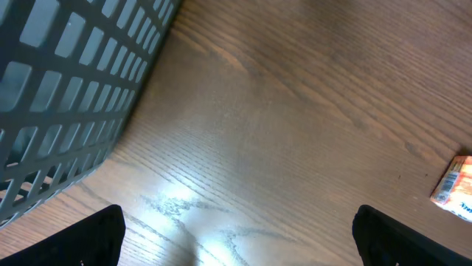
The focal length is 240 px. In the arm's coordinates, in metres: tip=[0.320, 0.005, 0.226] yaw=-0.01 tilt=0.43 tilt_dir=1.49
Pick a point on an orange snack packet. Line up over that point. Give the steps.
Orange snack packet: at (451, 196)
Going straight down, the gripper lands at: (230, 152)
Gap right in the image ≈ 0.288 m
Gap up in the image ≈ -0.051 m
Image right, in the arm's axes = (cos(yaw), sin(yaw)) = (cos(-0.01), sin(-0.01)) = (1.000, -0.010)
Image up, in the arm's axes = (-sin(yaw), cos(yaw)) = (0.010, 1.000)
Move = gap right × image right + gap up × image up = 0.288 × (1.000, -0.010) + (-0.051) × (0.010, 1.000) = (0.287, -0.054) m
Target = tip + move = (0.320, 0.005) + (0.287, -0.054) = (0.607, -0.049) m
Distance to move = √(0.287² + (-0.054)²) = 0.292 m
Lined up to begin with (within 0.02 m)? 0.292 ≥ 0.02, so no
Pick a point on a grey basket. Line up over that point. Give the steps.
Grey basket: at (81, 44)
Going straight down, the gripper lands at: (230, 152)
Gap right in the image ≈ -0.098 m
Gap up in the image ≈ 0.087 m
Image right, in the arm's axes = (cos(yaw), sin(yaw)) = (cos(-0.01), sin(-0.01)) = (1.000, -0.010)
Image up, in the arm's axes = (-sin(yaw), cos(yaw)) = (0.010, 1.000)
Move = gap right × image right + gap up × image up = -0.098 × (1.000, -0.010) + 0.087 × (0.010, 1.000) = (-0.097, 0.088) m
Target = tip + move = (0.320, 0.005) + (-0.097, 0.088) = (0.223, 0.093) m
Distance to move = √((-0.097)² + 0.088²) = 0.131 m
Lined up to begin with (within 0.02 m)? 0.131 ≥ 0.02, so no
